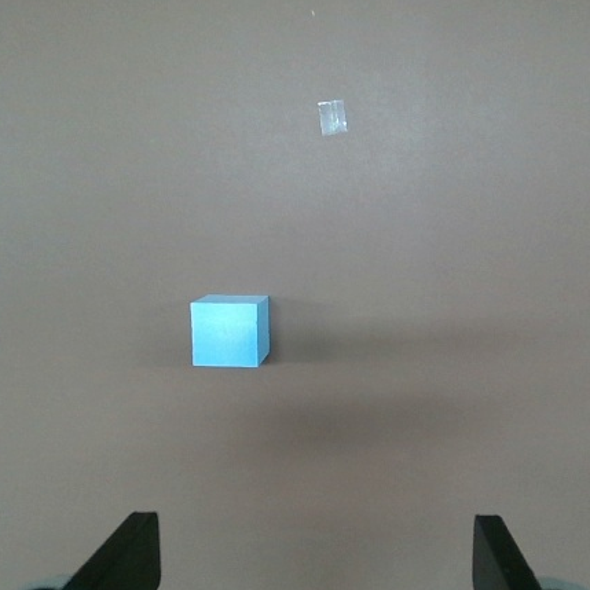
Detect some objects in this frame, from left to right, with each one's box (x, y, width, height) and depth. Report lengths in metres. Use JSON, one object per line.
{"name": "blue cube", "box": [190, 294, 80, 73], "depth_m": 0.479}
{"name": "clear tape piece", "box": [318, 99, 30, 37], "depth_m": 0.491}

